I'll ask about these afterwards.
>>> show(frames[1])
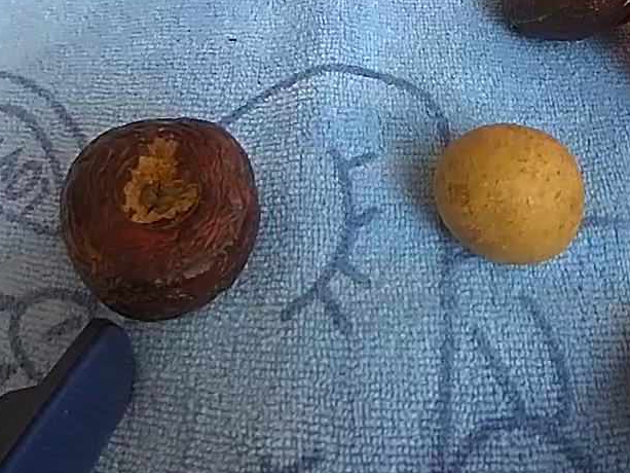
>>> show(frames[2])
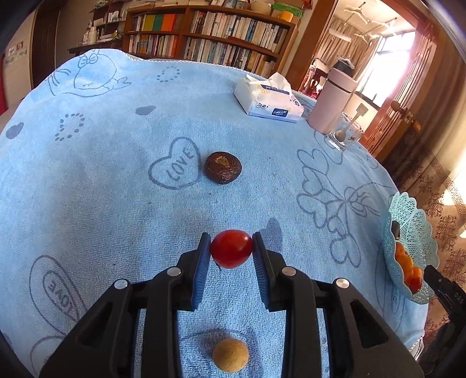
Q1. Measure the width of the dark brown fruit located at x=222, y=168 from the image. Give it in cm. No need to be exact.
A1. 4 cm

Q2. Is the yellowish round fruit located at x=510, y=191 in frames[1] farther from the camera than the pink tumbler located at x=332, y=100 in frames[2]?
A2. no

